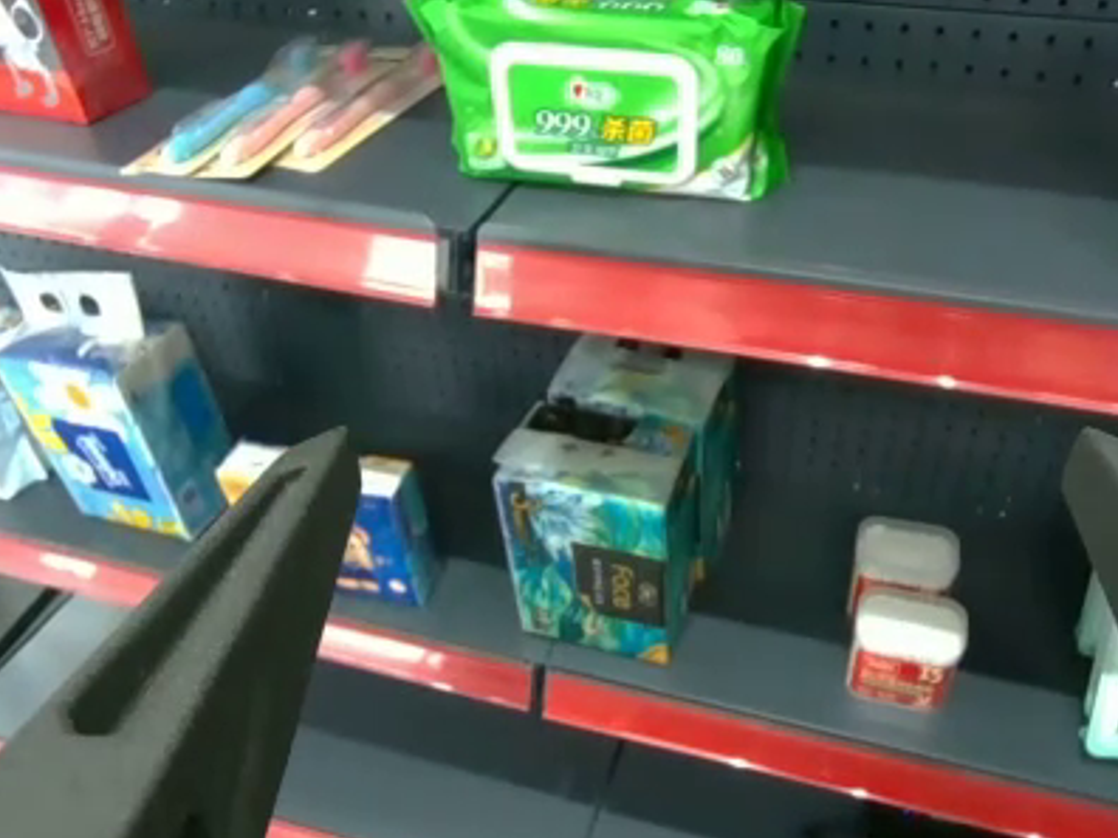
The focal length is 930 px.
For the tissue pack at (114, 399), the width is 14.8 cm.
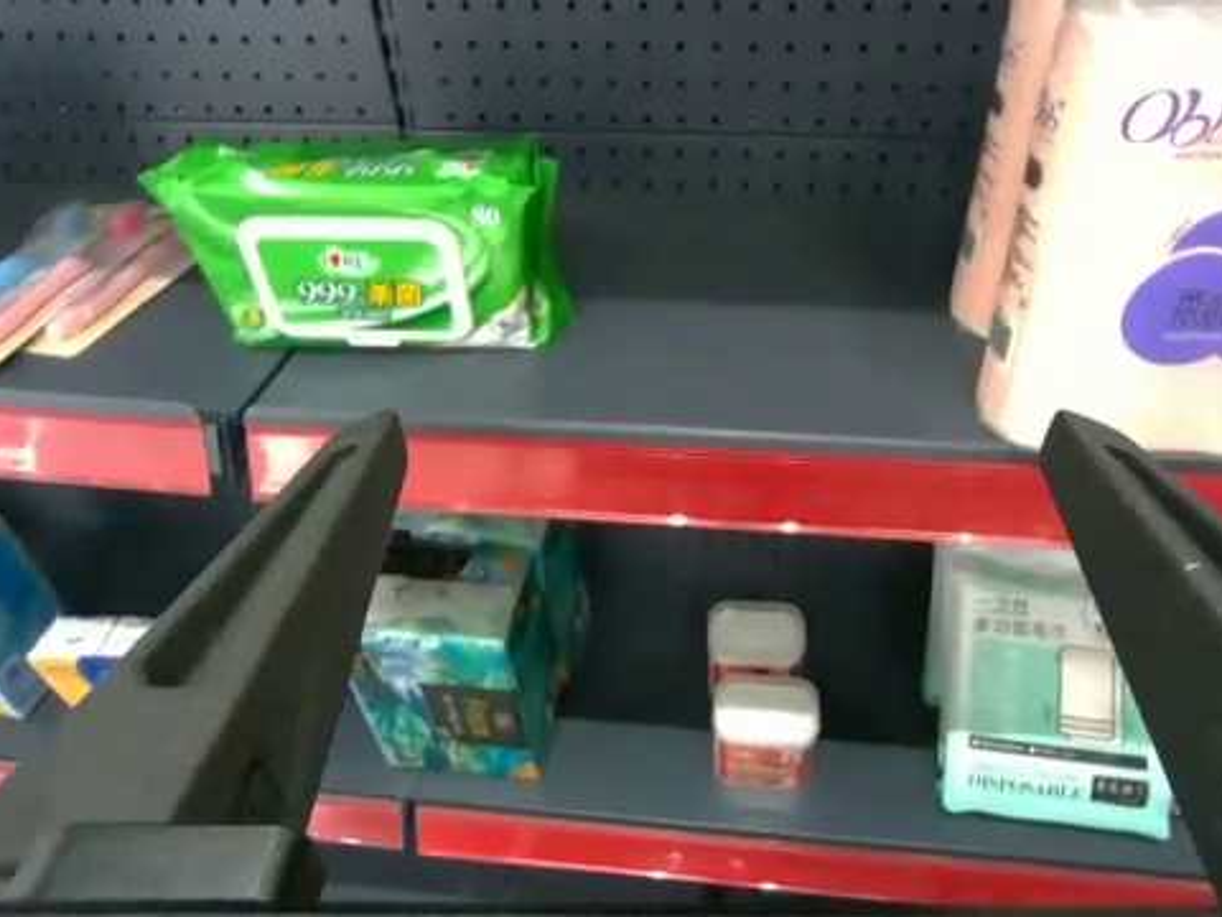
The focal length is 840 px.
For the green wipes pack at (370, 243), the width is 10.7 cm.
